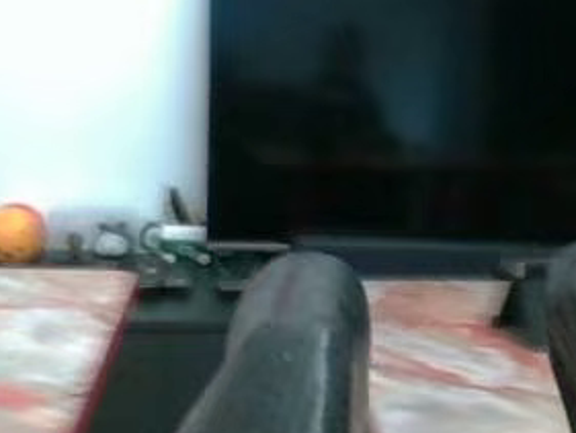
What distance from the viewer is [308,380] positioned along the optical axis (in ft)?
0.221

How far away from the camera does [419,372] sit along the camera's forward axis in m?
0.676

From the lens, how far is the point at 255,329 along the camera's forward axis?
0.255ft

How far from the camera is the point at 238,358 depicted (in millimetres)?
73

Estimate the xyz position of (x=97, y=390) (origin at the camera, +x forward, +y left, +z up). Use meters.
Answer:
(0.641, 0.147, -0.136)

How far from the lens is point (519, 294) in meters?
0.760

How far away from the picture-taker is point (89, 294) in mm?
897

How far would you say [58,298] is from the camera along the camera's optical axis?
0.879 metres

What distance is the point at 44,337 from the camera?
74.9cm

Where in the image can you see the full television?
(499,68)
